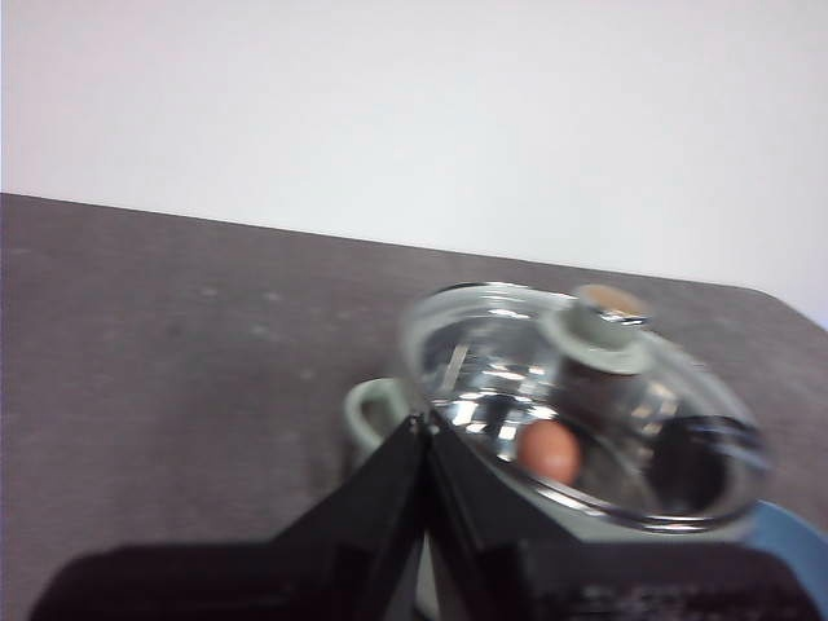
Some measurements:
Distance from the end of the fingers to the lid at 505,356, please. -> 33.2 cm
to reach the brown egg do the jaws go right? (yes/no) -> Yes
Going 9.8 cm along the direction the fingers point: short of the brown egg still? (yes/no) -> Yes
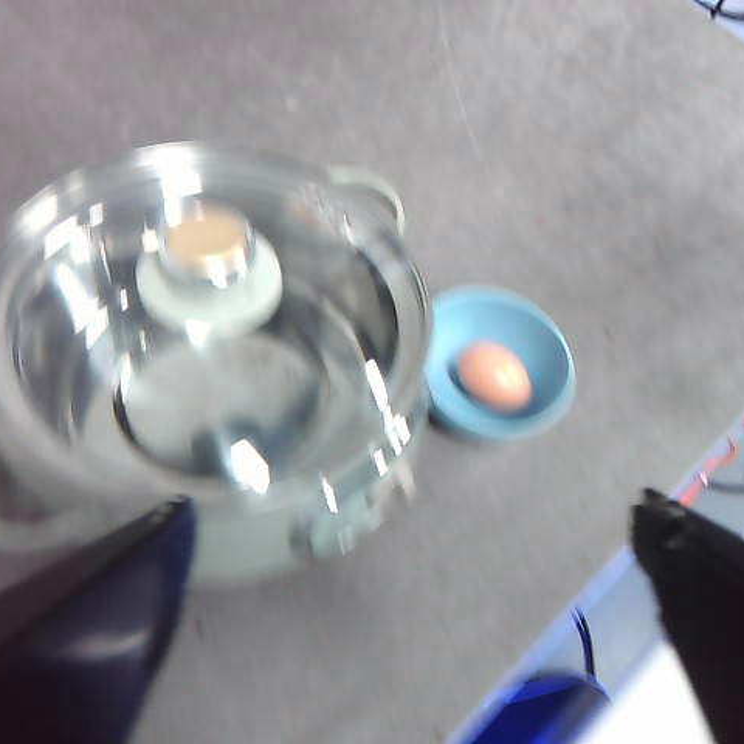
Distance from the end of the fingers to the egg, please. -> 37.9 cm
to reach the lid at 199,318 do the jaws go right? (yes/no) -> No
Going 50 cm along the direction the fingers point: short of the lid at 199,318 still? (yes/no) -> No
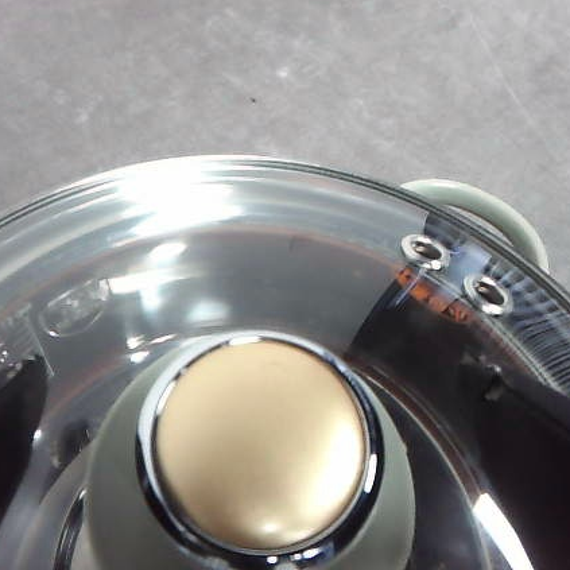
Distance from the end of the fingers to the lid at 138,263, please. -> 9.5 cm
